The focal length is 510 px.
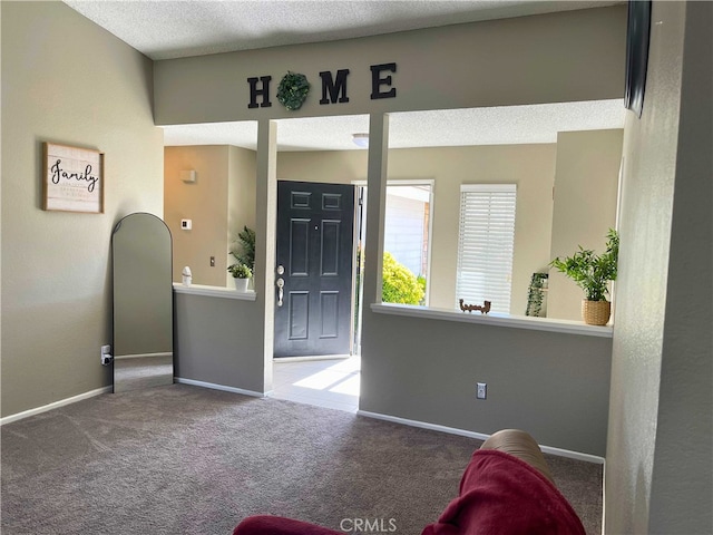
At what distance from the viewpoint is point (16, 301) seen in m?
3.76

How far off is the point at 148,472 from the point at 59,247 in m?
2.02

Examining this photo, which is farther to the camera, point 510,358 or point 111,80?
point 111,80

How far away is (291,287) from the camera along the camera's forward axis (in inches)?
228

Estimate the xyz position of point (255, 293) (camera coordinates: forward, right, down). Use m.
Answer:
(4.48, -0.88, 0.23)

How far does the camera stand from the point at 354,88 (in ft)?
13.2

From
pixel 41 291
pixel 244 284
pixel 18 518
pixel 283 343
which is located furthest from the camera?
pixel 283 343

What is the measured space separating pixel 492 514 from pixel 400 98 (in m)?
3.31

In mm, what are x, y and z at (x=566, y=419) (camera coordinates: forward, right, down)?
(3484, 1423, 1030)

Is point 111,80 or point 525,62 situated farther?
point 111,80

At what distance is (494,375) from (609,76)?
2.12 metres

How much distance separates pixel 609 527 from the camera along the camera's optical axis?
1876mm

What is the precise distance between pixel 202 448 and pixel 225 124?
2.79m

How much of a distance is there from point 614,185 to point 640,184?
3093 millimetres

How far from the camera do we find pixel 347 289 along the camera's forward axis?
607 centimetres

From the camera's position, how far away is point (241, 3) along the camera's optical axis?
3691mm

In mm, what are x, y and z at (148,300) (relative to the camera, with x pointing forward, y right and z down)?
(4668, -1886, 298)

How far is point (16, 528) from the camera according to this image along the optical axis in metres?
2.47

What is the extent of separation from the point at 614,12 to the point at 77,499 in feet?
13.8

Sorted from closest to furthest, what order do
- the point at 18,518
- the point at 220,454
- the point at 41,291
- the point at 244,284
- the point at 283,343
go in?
1. the point at 18,518
2. the point at 220,454
3. the point at 41,291
4. the point at 244,284
5. the point at 283,343

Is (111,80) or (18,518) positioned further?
(111,80)

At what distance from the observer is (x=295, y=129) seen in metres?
4.85

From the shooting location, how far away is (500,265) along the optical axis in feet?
18.4
